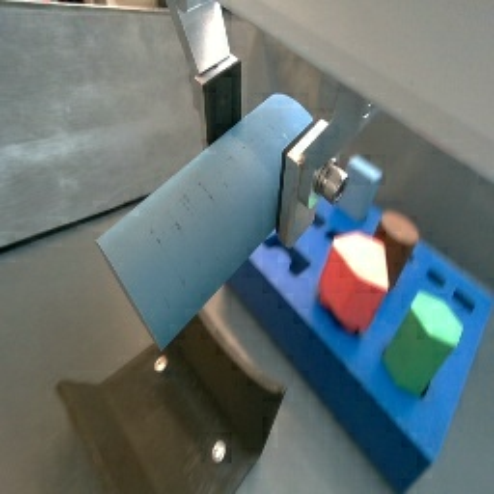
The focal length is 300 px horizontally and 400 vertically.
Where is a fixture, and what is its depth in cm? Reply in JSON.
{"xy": [155, 419], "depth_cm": 24.0}
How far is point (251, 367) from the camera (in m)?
0.223
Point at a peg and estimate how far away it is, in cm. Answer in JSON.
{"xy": [201, 236], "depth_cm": 11.7}
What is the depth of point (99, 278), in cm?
32.4
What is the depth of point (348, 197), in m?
0.404
